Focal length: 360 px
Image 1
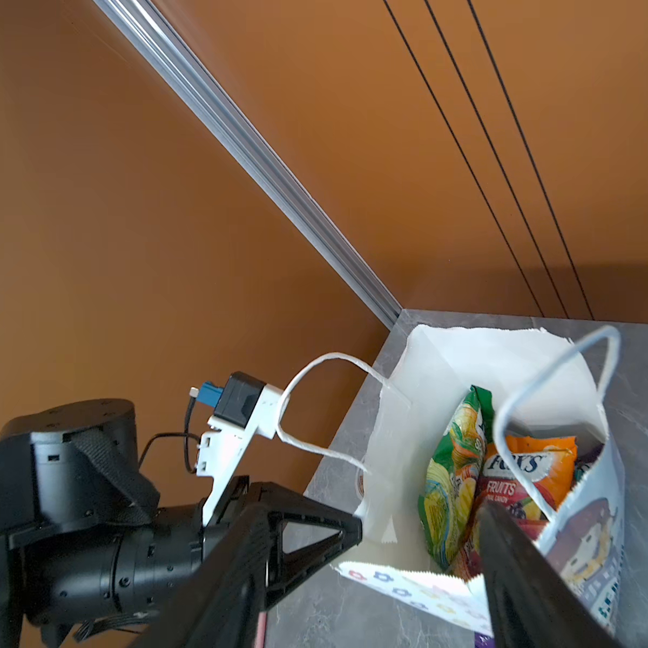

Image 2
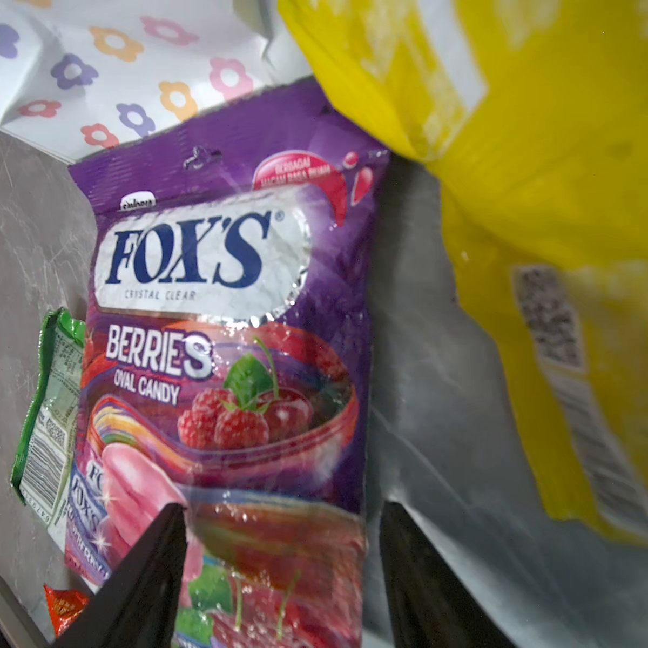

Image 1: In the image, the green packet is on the right.
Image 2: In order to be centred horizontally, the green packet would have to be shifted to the right.
